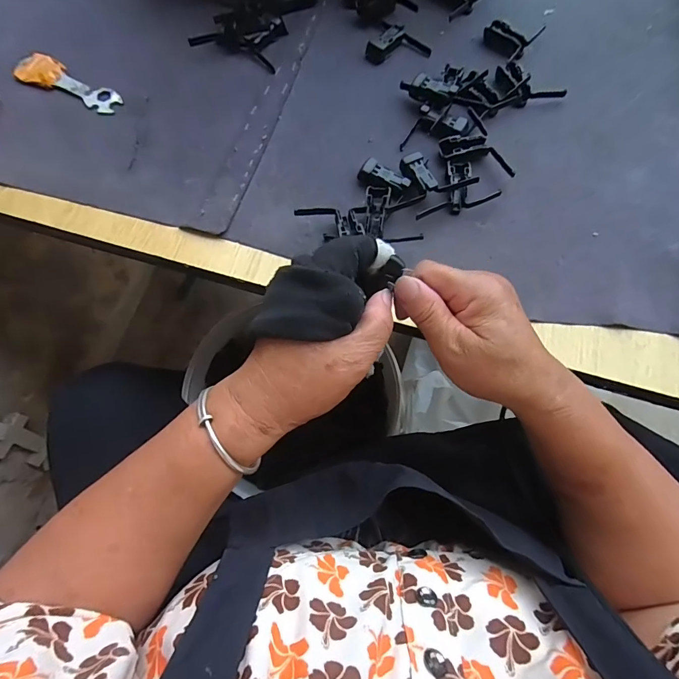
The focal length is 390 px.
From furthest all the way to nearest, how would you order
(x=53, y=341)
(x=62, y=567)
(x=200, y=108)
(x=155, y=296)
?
(x=155, y=296)
(x=53, y=341)
(x=200, y=108)
(x=62, y=567)

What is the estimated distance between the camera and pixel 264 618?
7.65 inches

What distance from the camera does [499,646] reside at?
0.208 meters

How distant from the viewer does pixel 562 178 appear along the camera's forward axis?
0.373 meters

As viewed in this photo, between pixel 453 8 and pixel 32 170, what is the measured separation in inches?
18.47

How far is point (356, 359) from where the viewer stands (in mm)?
225

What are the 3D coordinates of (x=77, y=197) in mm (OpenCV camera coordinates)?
(-242, -131, 363)

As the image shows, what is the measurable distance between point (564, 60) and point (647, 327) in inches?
12.14

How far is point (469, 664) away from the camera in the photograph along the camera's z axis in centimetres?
20.3

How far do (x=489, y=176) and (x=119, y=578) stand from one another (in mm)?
418

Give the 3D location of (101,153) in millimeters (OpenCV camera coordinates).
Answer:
(-229, -179, 378)

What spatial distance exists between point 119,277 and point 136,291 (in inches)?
2.31

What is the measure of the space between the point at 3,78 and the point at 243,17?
0.251 metres

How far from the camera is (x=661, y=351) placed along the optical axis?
31.4cm

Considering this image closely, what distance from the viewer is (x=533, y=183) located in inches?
14.60

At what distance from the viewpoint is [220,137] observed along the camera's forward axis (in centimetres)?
38.1

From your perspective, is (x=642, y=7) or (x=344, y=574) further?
(x=642, y=7)

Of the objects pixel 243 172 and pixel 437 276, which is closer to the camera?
pixel 437 276

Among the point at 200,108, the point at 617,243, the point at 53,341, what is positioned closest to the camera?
the point at 617,243

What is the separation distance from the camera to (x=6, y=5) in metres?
0.449

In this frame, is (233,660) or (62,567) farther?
(62,567)

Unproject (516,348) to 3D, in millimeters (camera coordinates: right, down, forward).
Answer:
(102, 5, 227)

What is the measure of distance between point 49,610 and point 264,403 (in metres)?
0.151
